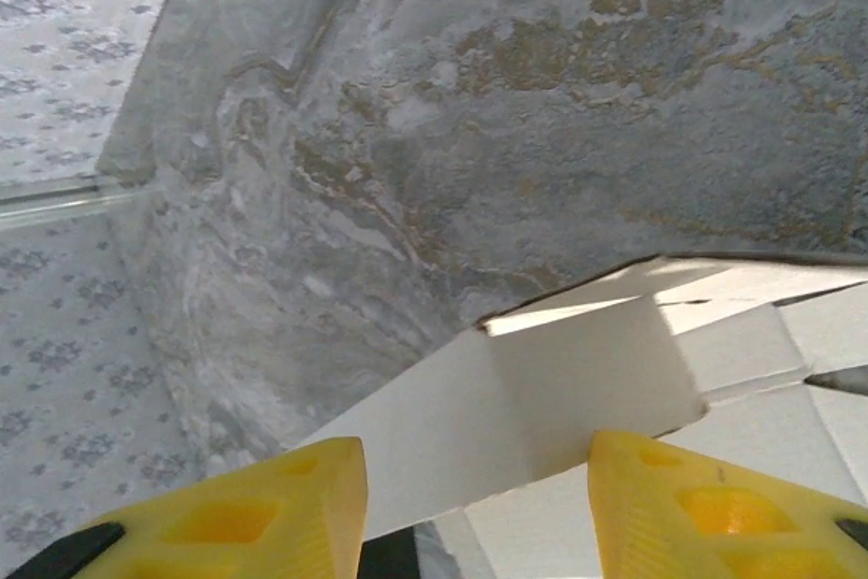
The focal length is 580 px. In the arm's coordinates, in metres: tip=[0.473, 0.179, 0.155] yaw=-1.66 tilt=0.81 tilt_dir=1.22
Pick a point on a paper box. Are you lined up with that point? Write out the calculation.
Paper box: at (588, 384)
Spot straight below the gripper: (498, 449)
Offset right in the picture: about 0.008 m
Offset up in the picture: about 0.010 m
Picture right, in the arm's axes = (cos(yaw), sin(yaw)) = (cos(-1.66), sin(-1.66)) = (-0.089, -0.996)
Picture up, in the arm's axes = (-sin(yaw), cos(yaw)) = (0.996, -0.089)
Move = offset right * picture right + offset up * picture up = 0.008 * (-0.089, -0.996) + 0.010 * (0.996, -0.089) = (0.009, -0.009) m
New position = tip + move = (0.473, 0.179) + (0.009, -0.009) = (0.482, 0.170) m
Length of the move = sqrt(0.009^2 + (-0.009)^2) = 0.013 m
Lined up (within 0.02 m)? 0.013 < 0.02, so yes
